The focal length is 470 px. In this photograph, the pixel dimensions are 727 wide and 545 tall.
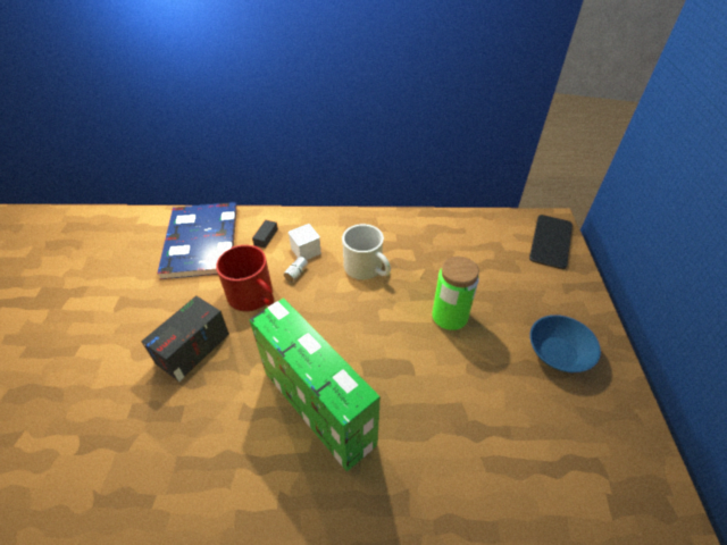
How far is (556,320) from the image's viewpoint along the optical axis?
836 millimetres

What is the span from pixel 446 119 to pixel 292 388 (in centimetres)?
89.8

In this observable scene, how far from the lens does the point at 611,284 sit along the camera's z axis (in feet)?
3.286

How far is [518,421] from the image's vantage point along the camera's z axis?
0.736m

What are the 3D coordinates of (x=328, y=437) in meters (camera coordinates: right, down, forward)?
(-0.049, 0.235, 0.662)

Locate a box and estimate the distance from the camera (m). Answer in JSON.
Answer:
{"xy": [186, 337], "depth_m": 0.759}

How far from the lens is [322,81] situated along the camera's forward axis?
47.25 inches

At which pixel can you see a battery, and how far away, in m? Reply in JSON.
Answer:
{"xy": [295, 269], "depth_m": 0.924}

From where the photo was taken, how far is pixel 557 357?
0.811 metres

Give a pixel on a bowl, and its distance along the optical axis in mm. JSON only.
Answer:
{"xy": [565, 343], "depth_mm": 830}

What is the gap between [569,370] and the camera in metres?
0.758

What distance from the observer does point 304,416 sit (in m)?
0.716

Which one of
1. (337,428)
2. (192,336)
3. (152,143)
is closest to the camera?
(337,428)

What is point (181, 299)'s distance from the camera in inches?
35.61

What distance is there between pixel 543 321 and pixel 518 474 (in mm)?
273

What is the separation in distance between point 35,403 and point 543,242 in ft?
3.248

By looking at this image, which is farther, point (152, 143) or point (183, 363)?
point (152, 143)

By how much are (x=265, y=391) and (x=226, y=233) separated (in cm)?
38.9

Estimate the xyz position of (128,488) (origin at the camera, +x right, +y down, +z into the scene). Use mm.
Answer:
(-336, 310, 668)

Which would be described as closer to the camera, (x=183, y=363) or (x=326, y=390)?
(x=326, y=390)
